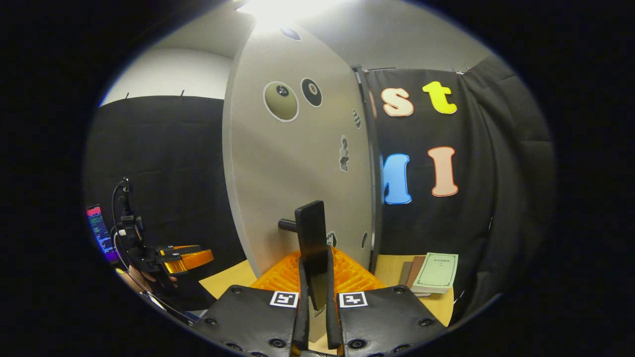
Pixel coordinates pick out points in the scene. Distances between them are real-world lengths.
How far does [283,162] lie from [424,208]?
3.021 feet

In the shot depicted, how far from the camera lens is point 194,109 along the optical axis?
748 millimetres

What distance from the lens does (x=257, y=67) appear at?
93mm

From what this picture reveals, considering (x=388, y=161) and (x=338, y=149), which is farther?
(x=388, y=161)

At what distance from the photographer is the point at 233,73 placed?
0.259ft

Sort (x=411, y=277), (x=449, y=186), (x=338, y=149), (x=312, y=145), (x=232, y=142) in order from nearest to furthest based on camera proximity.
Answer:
(x=232, y=142)
(x=312, y=145)
(x=338, y=149)
(x=411, y=277)
(x=449, y=186)

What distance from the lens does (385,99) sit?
0.822 meters

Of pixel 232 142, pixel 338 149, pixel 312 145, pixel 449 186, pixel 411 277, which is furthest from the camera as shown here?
pixel 449 186

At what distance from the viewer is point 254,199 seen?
102mm

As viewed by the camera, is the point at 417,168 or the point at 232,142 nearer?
the point at 232,142

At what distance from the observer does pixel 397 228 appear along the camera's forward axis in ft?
2.674

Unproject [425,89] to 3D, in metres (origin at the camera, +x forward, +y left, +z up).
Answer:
(0.717, -0.741, 0.725)

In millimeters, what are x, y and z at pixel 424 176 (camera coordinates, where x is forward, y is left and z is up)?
(757, -608, 38)

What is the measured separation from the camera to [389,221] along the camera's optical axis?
2.730 ft

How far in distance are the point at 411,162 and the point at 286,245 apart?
884 mm

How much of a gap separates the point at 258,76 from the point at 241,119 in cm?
5.1

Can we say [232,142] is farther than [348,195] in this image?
No

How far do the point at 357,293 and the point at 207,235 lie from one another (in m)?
1.112

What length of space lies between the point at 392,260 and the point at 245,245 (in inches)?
34.92

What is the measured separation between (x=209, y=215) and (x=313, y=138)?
3.194 ft

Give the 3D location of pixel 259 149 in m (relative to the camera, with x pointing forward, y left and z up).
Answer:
(0.105, 0.042, 0.026)

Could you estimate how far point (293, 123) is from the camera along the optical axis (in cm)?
13.7

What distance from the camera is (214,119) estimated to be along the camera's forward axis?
0.797 metres
